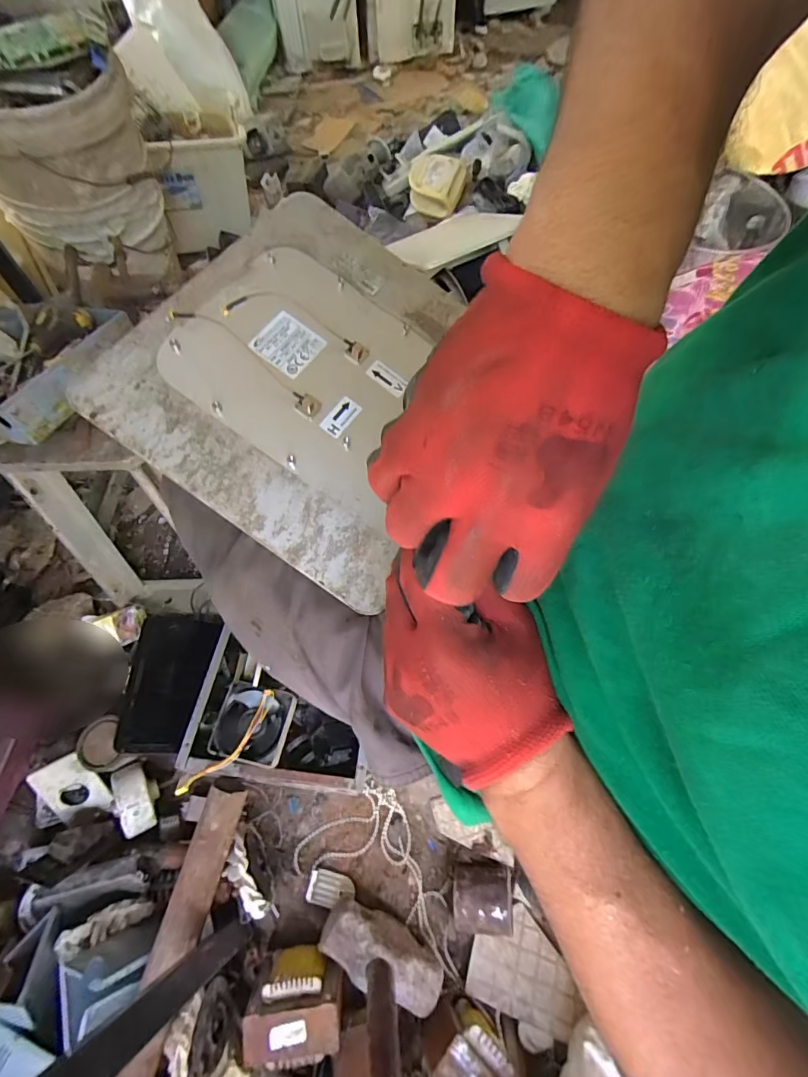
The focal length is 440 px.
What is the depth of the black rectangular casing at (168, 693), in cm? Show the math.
Edges: (187, 614), (136, 755)
Physical size ≈ 24.2 cm
Size in pixels = sqrt((187 - 136)^2 + (755 - 614)^2) = 150 px
Depth = focal length * physical size / size in pixels = 440 * 24.2 / 150 = 71.0 cm
